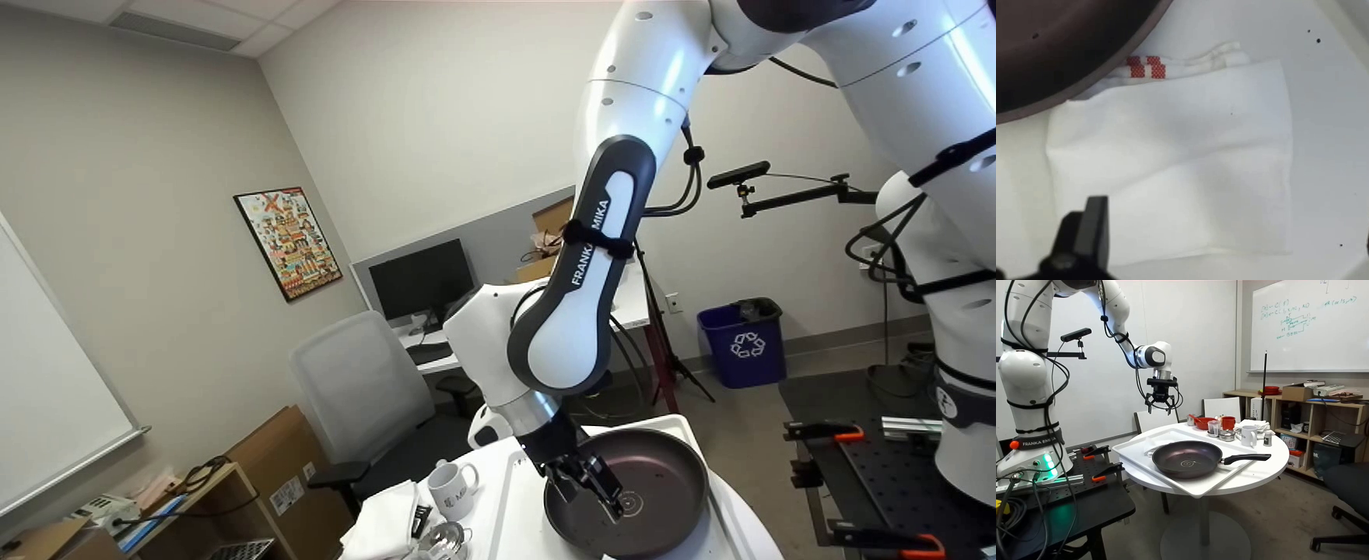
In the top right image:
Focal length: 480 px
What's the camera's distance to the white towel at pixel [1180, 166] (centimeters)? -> 35.4
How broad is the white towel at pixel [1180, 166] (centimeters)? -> 17.9
